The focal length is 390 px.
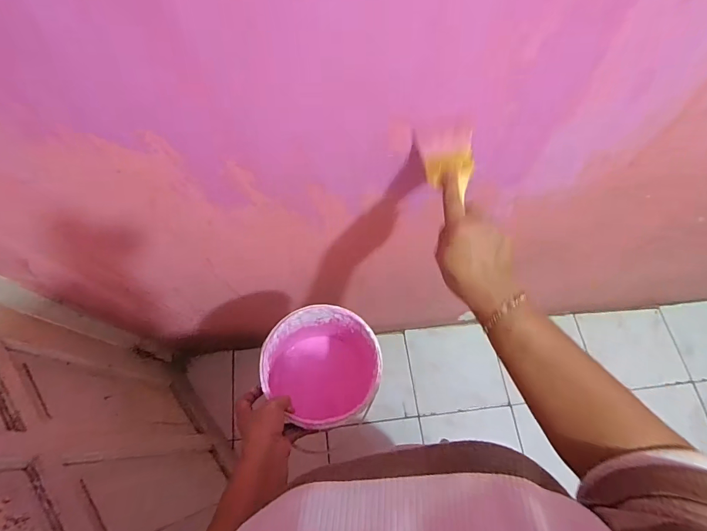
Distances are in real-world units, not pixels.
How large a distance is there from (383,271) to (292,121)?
65.6 centimetres

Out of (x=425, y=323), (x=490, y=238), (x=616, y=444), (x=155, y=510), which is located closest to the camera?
(x=616, y=444)

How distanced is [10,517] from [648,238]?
44.02 inches

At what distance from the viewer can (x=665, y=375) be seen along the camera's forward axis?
1207mm

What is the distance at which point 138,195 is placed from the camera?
53.2 centimetres

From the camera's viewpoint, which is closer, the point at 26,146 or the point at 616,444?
the point at 616,444

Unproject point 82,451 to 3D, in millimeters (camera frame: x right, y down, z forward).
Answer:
(-411, 282, 591)

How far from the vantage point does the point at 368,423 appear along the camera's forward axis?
1.206 m

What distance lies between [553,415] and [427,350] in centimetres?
89.7

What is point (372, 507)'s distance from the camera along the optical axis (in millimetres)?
301

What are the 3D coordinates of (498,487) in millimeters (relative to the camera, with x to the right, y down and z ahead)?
(108, 165, 290)

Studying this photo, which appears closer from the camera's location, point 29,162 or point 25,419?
point 29,162

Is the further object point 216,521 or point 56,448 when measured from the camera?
point 56,448

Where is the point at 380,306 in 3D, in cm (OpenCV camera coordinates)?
(7.6, 11.7, 111.5)

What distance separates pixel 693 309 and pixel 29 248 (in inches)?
69.54

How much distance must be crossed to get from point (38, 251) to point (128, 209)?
19.0 cm

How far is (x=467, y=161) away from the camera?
0.465 metres

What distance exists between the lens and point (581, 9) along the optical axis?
33.9 centimetres

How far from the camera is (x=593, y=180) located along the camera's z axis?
59.1 centimetres

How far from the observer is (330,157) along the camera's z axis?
0.512m

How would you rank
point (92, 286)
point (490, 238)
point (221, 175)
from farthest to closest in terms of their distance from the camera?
point (92, 286)
point (221, 175)
point (490, 238)

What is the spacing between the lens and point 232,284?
2.720 feet

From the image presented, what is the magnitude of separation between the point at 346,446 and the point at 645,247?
0.931 m
